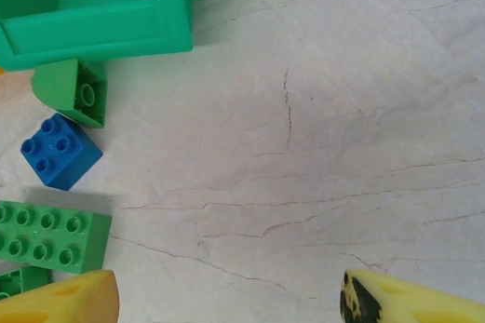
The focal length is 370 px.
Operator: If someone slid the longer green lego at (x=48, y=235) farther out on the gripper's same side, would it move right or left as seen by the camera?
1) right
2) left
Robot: 2) left
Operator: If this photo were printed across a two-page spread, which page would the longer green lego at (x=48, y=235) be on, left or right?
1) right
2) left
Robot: 2) left
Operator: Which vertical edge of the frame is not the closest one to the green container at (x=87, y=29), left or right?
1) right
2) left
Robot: 1) right
